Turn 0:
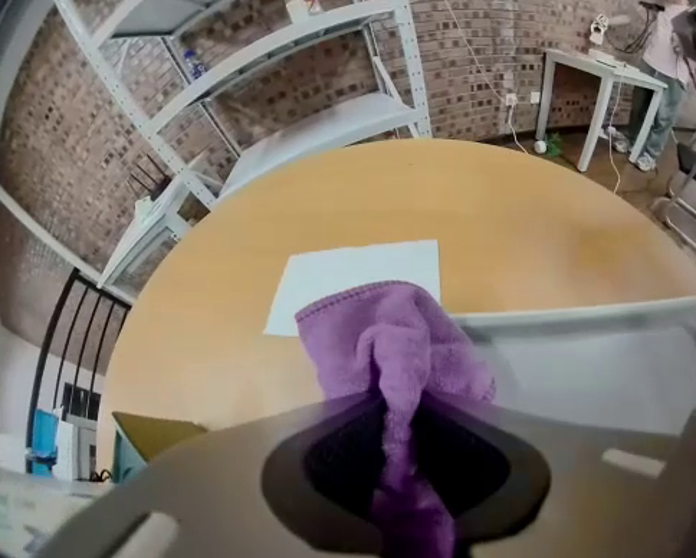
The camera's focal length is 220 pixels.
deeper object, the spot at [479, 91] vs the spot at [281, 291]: the spot at [479, 91]
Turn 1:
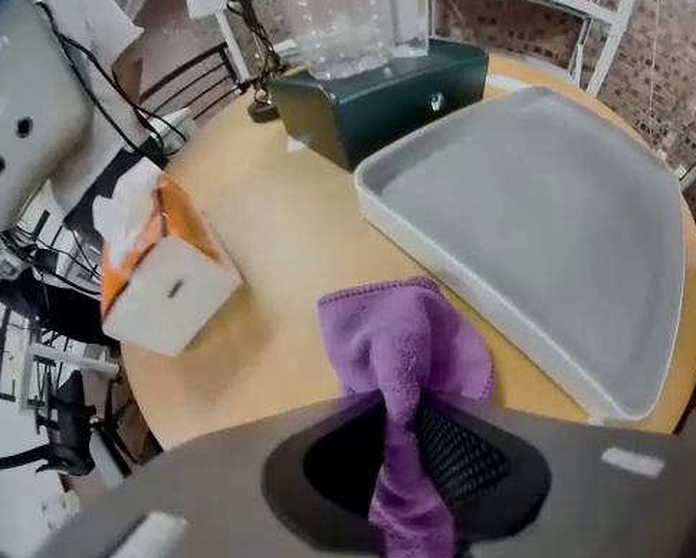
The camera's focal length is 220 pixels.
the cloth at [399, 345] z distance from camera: 9.7 centimeters
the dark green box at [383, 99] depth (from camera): 15.9 centimeters
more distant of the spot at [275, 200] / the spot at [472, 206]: the spot at [275, 200]
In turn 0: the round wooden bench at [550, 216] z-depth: 14.0 centimeters
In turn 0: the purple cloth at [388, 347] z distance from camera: 9.4 centimeters
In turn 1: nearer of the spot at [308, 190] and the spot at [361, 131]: the spot at [361, 131]
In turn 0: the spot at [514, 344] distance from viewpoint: 9.7 centimeters
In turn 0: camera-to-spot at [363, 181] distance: 27.0 centimeters
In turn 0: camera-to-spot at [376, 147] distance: 31.1 centimeters
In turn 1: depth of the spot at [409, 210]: 14.6 centimeters
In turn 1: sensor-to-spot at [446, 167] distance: 15.9 centimeters
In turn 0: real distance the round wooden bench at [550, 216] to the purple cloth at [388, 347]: 19.2 centimeters
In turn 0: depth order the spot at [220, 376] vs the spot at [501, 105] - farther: the spot at [501, 105]
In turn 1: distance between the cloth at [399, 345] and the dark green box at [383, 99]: 20.0 centimeters
